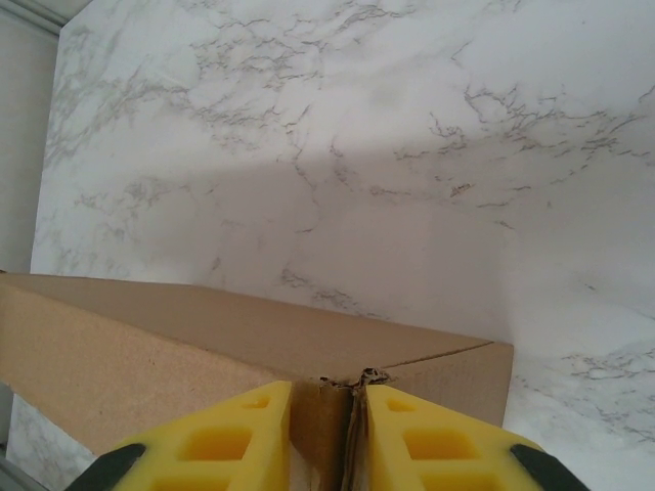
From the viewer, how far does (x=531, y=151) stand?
21.9 cm

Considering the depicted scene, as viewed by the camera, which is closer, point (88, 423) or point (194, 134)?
point (88, 423)

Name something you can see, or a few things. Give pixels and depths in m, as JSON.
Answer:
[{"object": "box", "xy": [204, 338], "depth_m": 0.134}]

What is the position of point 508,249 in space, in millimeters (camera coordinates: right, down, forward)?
(99, 0, 220)

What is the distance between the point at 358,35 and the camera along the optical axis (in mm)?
301

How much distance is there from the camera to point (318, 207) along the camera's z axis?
0.995 feet

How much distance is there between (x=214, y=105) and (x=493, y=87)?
10.58 inches

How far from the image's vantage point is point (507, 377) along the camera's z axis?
0.205 meters

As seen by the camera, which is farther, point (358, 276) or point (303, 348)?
point (358, 276)

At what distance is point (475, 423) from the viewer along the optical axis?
7.1 cm

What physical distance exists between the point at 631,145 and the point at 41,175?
0.818m

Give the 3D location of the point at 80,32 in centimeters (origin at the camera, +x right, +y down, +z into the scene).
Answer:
(-39.5, -34.7, 63.9)

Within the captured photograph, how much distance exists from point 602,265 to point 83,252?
56.9 centimetres

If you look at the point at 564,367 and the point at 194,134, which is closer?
the point at 564,367

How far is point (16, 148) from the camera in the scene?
2.213 ft

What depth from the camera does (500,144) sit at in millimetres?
230

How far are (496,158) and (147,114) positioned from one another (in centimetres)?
40.9

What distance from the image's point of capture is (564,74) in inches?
8.44
